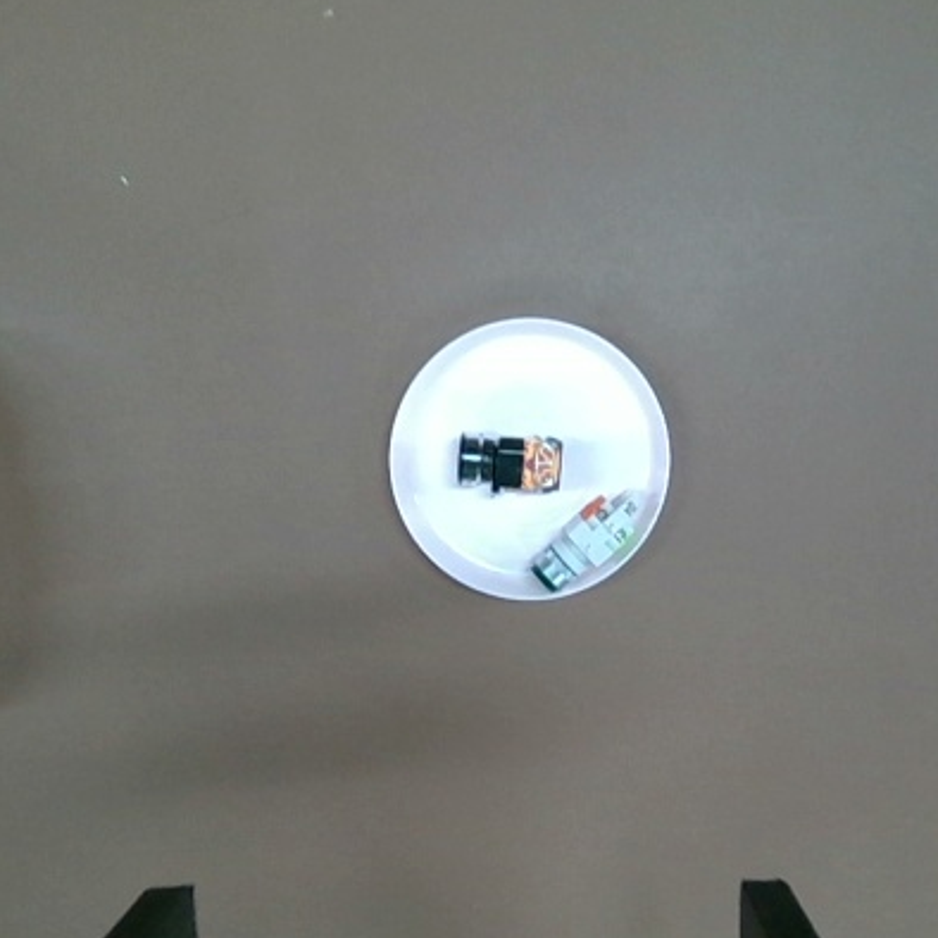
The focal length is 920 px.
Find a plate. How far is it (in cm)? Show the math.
Location: (515, 377)
Edges: (389, 459), (670, 459)
Size in pixels = 670 − 389 = 281 px
Actual size ≈ 18.5 cm
Distance from the camera = focal length × actual size ÷ size in pixels = 920 × 18.5 ÷ 281 = 60.6 cm
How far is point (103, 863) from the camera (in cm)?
66.5
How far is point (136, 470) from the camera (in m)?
0.618
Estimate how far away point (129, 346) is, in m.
0.604
